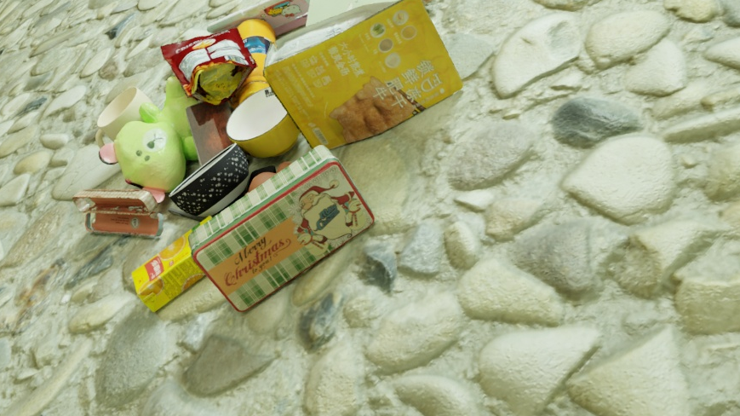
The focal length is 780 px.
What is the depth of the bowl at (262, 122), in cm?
115.3
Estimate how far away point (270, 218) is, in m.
0.902
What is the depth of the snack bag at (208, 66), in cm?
127.1
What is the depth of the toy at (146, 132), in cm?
126.2
